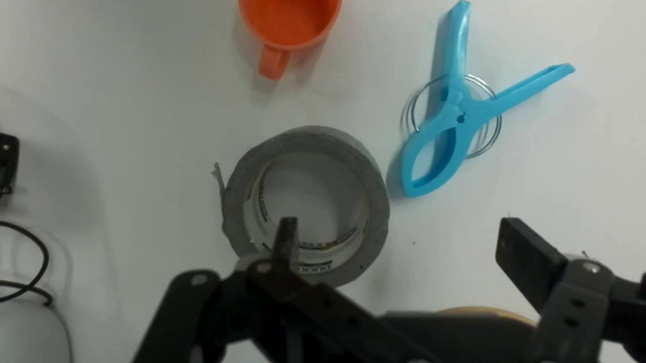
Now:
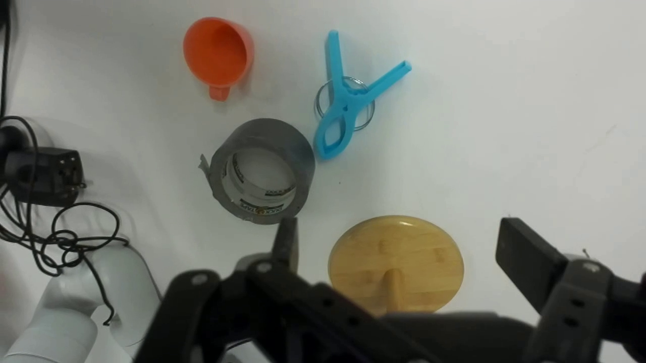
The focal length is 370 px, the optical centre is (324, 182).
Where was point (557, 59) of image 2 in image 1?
out of view
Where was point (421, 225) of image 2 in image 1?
hidden
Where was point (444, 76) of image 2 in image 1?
[605, 99]
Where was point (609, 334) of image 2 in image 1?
on the gripper
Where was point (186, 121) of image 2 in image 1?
[202, 115]
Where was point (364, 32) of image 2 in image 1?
[500, 18]
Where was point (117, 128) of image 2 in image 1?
[91, 111]
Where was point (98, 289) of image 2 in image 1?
out of view
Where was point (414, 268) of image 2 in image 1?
out of view
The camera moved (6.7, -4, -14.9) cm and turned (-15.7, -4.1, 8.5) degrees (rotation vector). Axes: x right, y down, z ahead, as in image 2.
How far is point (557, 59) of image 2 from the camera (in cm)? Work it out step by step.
Same point in image 1: out of view, so can't triangulate
Depth by eye ≈ 32.8 cm
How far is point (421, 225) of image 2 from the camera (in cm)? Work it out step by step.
Same point in image 1: hidden, so can't triangulate
Depth by eye ≈ 41.9 cm
